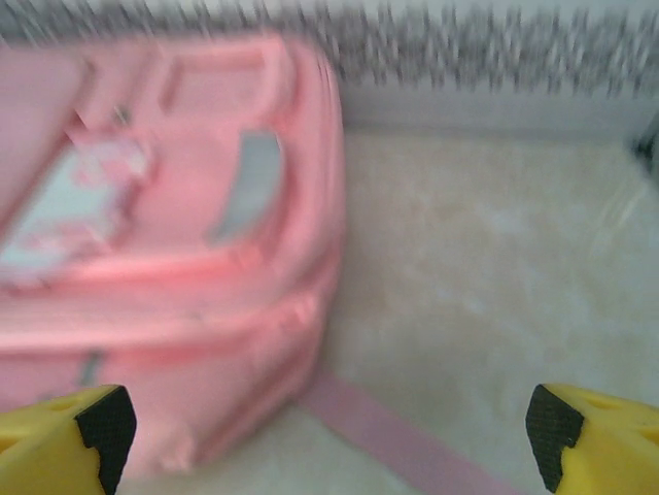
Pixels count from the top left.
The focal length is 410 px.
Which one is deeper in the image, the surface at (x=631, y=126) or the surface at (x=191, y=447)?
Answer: surface at (x=631, y=126)
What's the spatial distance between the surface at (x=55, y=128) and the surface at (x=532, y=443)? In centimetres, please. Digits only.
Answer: 34
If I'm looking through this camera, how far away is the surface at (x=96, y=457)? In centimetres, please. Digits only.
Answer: 8
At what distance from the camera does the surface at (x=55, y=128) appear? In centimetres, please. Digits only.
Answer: 28
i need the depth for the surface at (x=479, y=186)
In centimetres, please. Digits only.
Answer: 36
